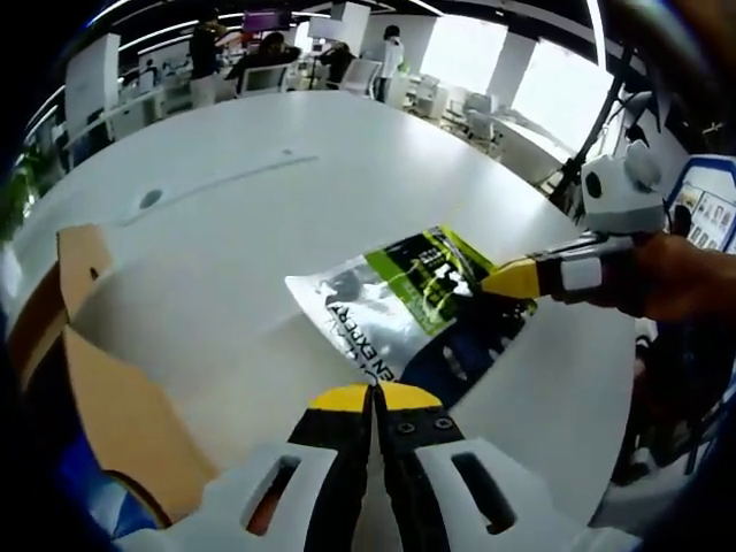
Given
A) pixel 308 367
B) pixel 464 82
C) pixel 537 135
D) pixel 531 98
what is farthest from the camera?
pixel 464 82

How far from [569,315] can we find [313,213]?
314 millimetres

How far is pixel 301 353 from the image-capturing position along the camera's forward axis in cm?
14.5

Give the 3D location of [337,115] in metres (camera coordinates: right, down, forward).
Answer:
(-0.091, -0.374, 0.478)

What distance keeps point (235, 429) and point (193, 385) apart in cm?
4.0

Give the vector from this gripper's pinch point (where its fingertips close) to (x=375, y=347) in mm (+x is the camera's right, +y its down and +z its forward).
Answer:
(2, -10, 8)

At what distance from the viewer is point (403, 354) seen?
135 mm

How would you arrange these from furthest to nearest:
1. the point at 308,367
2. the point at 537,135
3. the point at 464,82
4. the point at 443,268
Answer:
the point at 464,82 > the point at 537,135 > the point at 443,268 > the point at 308,367

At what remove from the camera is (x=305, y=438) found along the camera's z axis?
6.3 cm

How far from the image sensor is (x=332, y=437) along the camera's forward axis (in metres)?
0.065

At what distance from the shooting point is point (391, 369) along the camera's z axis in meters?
0.129

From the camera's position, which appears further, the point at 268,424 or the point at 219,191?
the point at 219,191

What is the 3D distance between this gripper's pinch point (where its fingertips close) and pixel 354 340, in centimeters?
1.8

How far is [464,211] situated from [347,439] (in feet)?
0.978

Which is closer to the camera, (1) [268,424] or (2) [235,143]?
(1) [268,424]

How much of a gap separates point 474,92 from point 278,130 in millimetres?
4229

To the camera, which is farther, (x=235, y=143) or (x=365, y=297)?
(x=235, y=143)

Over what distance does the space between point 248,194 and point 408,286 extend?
0.664 ft

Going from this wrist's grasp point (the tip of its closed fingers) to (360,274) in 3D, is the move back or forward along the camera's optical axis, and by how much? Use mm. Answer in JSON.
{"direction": "forward", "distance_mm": 33}

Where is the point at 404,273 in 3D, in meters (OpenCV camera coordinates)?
(0.019, -0.002, 0.169)

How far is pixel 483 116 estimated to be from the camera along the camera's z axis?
8.561 ft

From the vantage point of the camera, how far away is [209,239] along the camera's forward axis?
185 mm

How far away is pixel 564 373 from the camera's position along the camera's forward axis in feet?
0.557

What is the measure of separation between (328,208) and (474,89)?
16.610ft

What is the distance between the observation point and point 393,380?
0.126 meters

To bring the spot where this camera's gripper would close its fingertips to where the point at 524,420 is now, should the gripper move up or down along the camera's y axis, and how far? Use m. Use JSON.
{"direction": "down", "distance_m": 0.062}

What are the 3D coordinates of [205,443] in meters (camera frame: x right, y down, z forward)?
(-0.102, 0.100, 0.091)
